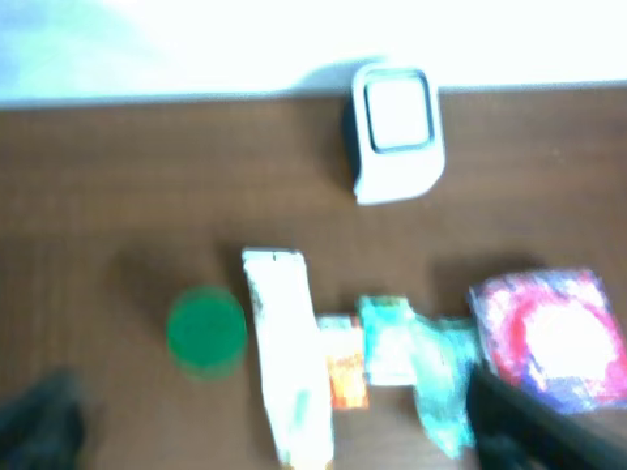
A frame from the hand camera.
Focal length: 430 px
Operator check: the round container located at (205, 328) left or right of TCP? Left.
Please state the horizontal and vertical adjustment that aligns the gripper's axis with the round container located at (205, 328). Left: 53 millimetres, down: 145 millimetres.
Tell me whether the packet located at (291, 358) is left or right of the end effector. Right.
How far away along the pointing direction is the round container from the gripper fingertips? About 203 millimetres.
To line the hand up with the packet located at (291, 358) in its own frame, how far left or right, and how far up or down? Right: 18 millimetres, down: 195 millimetres.
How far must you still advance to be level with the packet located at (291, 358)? About 224 millimetres.
